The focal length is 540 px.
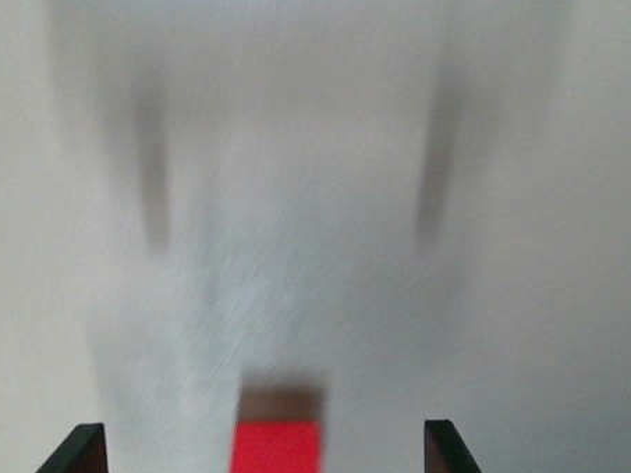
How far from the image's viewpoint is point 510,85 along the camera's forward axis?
162mm

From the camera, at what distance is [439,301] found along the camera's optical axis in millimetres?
193

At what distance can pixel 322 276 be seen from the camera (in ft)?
0.62

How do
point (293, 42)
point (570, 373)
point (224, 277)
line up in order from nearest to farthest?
point (293, 42) → point (224, 277) → point (570, 373)

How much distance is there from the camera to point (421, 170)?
0.17 m

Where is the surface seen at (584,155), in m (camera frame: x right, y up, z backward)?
(0.085, 0.026, -0.171)

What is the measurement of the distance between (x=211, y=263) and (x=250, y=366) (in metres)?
0.05

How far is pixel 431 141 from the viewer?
168mm

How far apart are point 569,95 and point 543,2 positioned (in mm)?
29

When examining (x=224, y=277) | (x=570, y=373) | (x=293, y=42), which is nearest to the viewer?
(x=293, y=42)

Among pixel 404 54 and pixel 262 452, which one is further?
pixel 262 452

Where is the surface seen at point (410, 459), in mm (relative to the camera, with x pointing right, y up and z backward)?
(40, -94, -227)

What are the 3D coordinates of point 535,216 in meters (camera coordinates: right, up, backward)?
(0.073, 0.007, -0.180)

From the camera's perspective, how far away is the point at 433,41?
6.12 inches

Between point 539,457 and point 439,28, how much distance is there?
17.8 cm

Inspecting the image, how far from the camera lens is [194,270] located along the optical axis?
186 millimetres

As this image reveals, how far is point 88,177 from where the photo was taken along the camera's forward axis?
17.1 cm

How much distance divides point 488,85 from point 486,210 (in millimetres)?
41

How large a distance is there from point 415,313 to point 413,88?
8.0 centimetres

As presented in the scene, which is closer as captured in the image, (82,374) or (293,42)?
(293,42)

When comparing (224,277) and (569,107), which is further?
(224,277)

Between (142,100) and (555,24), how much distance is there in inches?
4.81

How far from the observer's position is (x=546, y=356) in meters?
0.20
